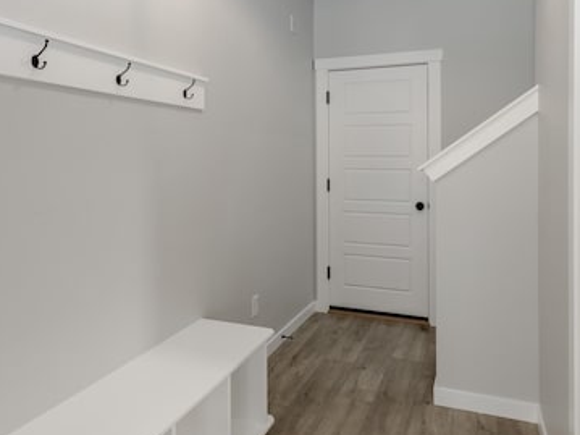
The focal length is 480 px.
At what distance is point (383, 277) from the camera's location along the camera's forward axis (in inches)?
151

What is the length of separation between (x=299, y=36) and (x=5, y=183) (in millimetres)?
2702

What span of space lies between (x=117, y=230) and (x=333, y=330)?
220 cm

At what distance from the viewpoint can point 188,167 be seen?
2.18m

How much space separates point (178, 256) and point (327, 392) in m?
1.15

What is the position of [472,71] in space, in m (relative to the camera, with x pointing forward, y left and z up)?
(3.45, -1.34, 1.08)

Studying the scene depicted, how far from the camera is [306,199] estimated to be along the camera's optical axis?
3755 mm

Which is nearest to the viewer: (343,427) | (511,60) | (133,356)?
(133,356)

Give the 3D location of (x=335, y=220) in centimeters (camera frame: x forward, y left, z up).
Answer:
(394, -37, -1)

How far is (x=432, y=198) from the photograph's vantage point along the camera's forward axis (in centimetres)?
360

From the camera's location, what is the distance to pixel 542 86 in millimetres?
2180

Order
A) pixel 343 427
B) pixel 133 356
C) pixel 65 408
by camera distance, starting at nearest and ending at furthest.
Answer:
pixel 65 408 < pixel 133 356 < pixel 343 427

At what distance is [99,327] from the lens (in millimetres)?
1698

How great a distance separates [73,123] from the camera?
1528mm

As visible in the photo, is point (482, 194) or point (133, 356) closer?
point (133, 356)

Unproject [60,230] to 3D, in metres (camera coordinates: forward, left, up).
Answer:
(1.51, 0.74, -0.04)

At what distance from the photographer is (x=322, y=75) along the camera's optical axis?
3.81 metres

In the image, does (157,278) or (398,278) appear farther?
(398,278)

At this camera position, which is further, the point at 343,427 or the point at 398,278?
the point at 398,278

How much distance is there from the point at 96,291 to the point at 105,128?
0.58 meters

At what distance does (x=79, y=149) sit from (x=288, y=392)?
1.73 meters

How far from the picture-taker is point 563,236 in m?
1.64

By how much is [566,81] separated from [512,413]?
5.39ft
